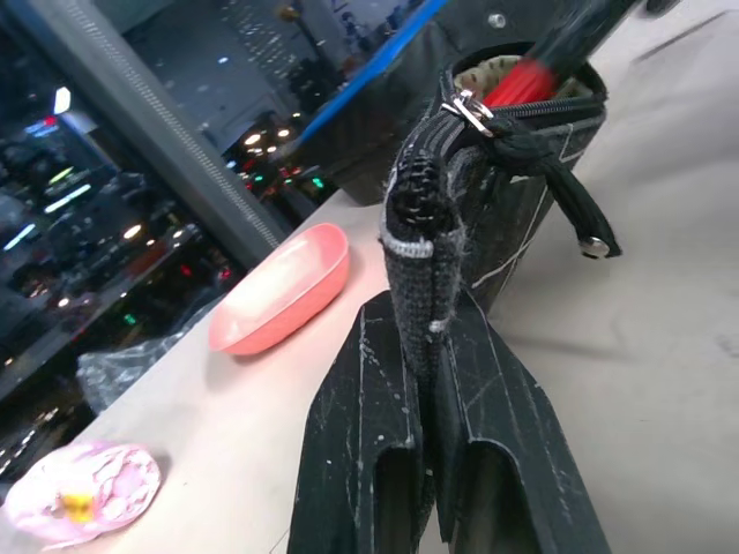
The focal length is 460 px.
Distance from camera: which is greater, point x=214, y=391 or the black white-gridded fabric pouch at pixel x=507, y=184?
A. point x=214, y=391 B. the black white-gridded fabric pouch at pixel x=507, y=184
A
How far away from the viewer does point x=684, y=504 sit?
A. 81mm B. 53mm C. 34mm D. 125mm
D
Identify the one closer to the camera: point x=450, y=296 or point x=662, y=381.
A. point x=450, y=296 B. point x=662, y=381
A
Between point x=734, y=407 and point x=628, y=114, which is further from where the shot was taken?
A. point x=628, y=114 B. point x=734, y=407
A
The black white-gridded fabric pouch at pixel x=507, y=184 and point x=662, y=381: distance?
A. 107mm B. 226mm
A
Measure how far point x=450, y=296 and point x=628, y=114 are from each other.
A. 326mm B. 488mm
A
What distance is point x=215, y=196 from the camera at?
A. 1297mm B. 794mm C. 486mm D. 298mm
B
